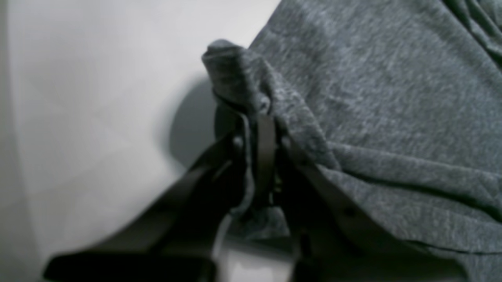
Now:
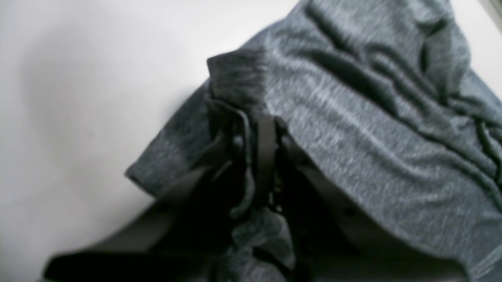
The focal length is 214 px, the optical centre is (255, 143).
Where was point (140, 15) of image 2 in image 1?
out of view
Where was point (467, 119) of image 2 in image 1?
out of view
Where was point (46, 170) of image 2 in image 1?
[165, 38]
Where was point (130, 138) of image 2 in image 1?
[226, 22]
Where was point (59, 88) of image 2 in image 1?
out of view
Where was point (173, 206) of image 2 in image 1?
on the gripper
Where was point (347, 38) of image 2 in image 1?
out of view
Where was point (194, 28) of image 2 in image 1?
out of view
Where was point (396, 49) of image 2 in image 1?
out of view
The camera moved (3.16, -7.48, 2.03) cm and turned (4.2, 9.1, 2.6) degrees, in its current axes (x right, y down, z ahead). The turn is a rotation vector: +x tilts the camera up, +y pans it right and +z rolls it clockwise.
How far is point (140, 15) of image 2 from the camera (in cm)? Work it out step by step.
Same point in image 1: out of view, so can't triangulate
Estimated depth ≈ 15.5 cm
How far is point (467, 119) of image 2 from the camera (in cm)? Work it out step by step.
Same point in image 1: out of view, so can't triangulate
Estimated depth ≈ 25.6 cm
